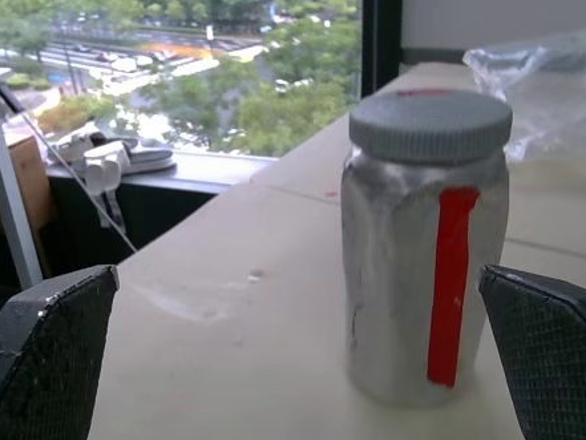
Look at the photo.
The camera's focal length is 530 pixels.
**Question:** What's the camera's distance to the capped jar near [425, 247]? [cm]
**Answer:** It's 15.8 cm away.

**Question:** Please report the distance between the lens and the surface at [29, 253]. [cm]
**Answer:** About 92.7 cm from the camera.

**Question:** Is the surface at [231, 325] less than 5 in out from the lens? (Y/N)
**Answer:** N

